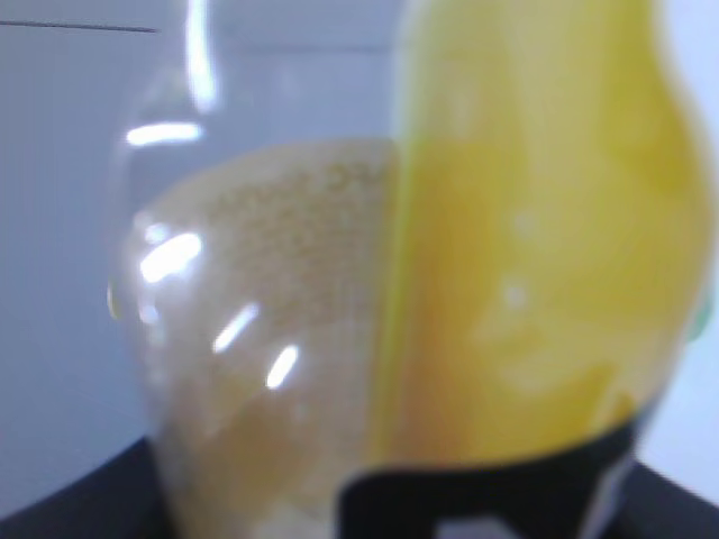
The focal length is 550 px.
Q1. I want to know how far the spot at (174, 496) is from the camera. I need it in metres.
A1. approx. 0.072 metres

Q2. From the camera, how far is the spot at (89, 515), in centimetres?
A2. approx. 6.5 centimetres

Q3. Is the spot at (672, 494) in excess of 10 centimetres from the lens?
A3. nope

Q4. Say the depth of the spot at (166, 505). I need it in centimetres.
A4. approx. 6.9 centimetres

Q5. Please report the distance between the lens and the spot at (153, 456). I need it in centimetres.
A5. approx. 8.2 centimetres

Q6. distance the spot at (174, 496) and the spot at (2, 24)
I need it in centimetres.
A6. approx. 29.6 centimetres

